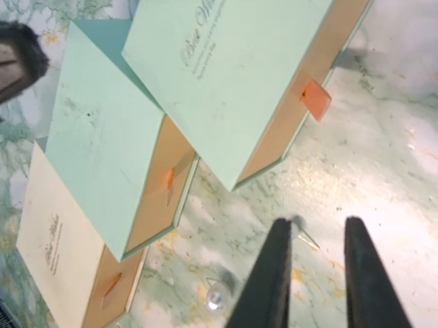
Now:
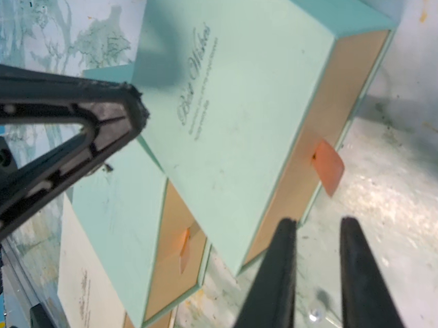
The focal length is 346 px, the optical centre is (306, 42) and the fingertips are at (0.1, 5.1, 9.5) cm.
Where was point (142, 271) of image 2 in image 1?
[127, 205]
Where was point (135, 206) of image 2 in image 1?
[125, 145]
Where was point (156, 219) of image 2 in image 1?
[149, 154]
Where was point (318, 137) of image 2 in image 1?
[309, 78]
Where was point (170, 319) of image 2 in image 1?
[140, 261]
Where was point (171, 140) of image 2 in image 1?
[172, 80]
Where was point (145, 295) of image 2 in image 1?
[129, 227]
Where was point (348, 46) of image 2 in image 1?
[344, 1]
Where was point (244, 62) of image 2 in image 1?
[253, 10]
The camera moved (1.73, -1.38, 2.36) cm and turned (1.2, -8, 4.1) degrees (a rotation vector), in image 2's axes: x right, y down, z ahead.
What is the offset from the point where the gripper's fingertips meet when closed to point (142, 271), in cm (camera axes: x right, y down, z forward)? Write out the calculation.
Same point in image 1: (127, 205)
Lens distortion: small
Corrected for the turn = (127, 205) rotated by (-1.2, 8, -4.1) degrees = (194, 215)
Disparity in y = 215 − 271 = -56 px
Pixels from centre = 215 − 42 = 173 px
Depth = (focal length × move down − pixels from centre × move ahead) ÷ disparity = (346 × (-1.38) − 173 × 2.36) ÷ (-56) = (-477.48 − 408.28) ÷ (-56) = -885.76 ÷ (-56) = 15.8 cm
Right of the camera ≈ -7.6 cm
Down from the camera ≈ 9.8 cm
From the fingertips = (right, down, depth) − fingertips = (-7.6, 9.8, 15.8) − (0.1, 5.1, 9.5) = (-7.7, 4.7, 6.3) cm
Is that point where the fingertips would close? no
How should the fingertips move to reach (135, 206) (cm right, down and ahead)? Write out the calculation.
Same point in image 1: (125, 145)
Lens distortion: small
Corrected for the turn = (125, 145) rotated by (-1.2, 8, -4.1) degrees = (189, 157)
Disparity in x = 189 − 135 = 54 px
Pixels from centre = 189 − 306 = -117 px
Depth = (focal length × move right − pixels from centre × move ahead) ÷ disparity = (346 × 1.73 − (-117) × 2.36) ÷ 54 = (598.58 − (-276.12)) ÷ 54 = 874.7 ÷ 54 = 16.2 cm
Right of the camera ≈ -8.1 cm
Down from the camera ≈ 7.2 cm
From the fingertips = (right, down, depth) − fingertips = (-8.1, 7.2, 16.2) − (0.1, 5.1, 9.5) = (-8.2, 2.1, 6.7) cm
Is that point where the fingertips would close? no
